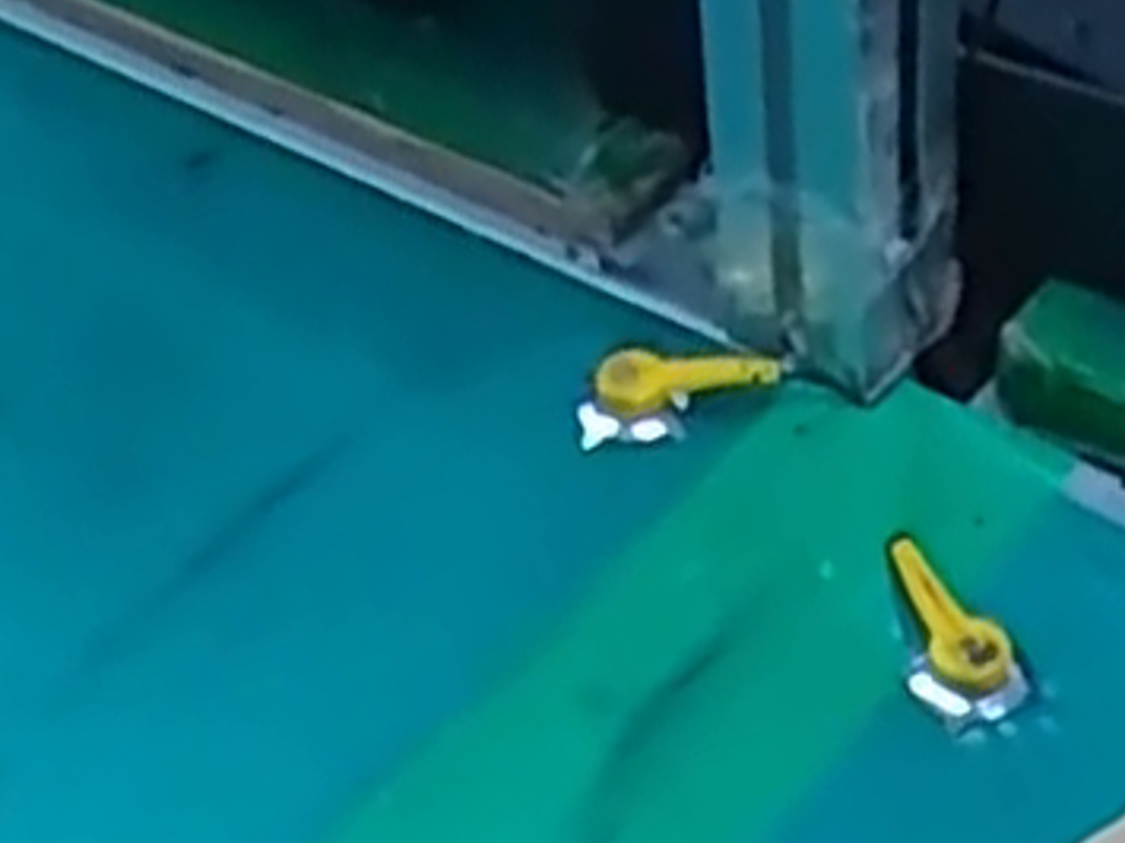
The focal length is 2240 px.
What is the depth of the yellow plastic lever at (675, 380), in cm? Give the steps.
Endpoints: (590, 382), (778, 382)
Physical size ≈ 4.3 cm
Size in pixels = 778 - 590 = 188 px
Distance from the camera = focal length × physical size / size in pixels = 2240 × 4.3 / 188 = 51.2 cm
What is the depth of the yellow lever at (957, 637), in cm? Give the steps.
Endpoints: (886, 551), (1030, 693)
Physical size ≈ 4.2 cm
Size in pixels = √((1030 - 886)² + (693 - 551)²) = 202 px
Distance from the camera = focal length × physical size / size in pixels = 2240 × 4.2 / 202 = 46.6 cm
